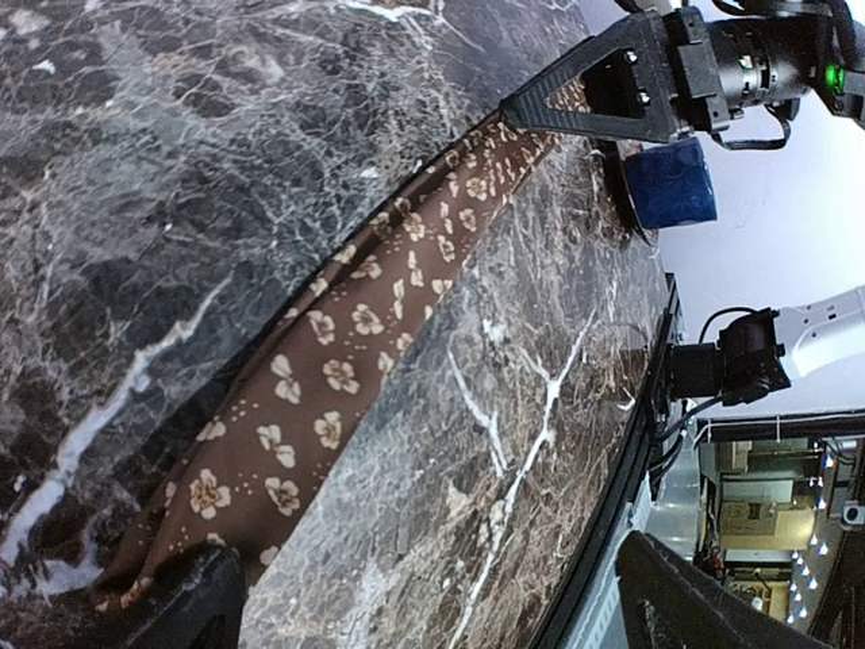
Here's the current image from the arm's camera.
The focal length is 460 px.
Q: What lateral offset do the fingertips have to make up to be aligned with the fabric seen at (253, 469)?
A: 1.8 in to the left
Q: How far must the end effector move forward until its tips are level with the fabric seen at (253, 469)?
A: 0.8 in
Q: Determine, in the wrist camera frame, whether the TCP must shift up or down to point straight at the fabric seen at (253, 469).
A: up
